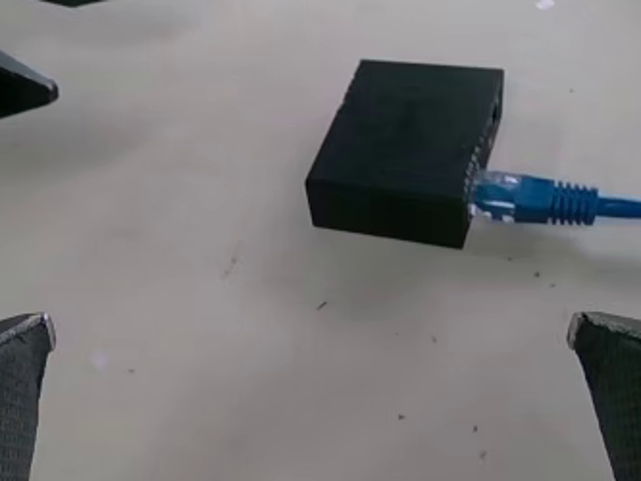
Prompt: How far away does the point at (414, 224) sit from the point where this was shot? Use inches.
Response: 8.2 in.

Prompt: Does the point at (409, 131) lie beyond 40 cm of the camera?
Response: No.

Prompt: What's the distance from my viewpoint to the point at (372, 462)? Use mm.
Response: 169 mm.

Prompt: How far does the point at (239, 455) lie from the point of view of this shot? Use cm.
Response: 17.5 cm.

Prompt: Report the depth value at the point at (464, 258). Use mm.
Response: 205 mm.

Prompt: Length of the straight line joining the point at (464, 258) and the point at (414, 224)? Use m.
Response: 0.016 m.

